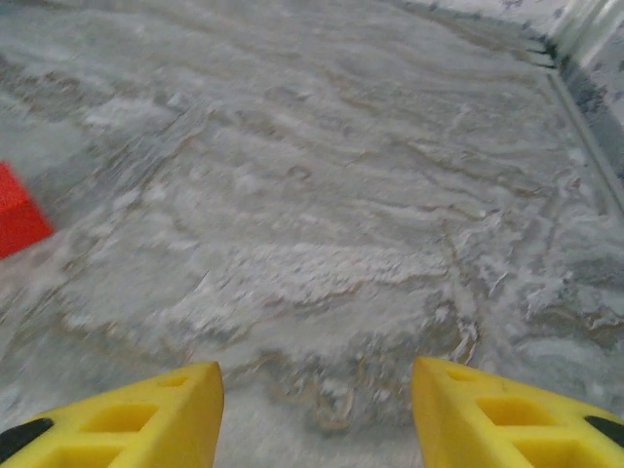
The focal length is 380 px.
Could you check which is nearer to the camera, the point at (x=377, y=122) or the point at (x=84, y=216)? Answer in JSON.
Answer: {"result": "point at (x=84, y=216)"}
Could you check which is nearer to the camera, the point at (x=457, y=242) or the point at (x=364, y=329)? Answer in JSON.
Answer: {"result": "point at (x=364, y=329)"}
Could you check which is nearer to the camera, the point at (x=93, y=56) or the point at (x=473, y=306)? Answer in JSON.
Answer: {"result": "point at (x=473, y=306)"}
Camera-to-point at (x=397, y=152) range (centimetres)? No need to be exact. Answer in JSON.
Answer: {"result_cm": 27}
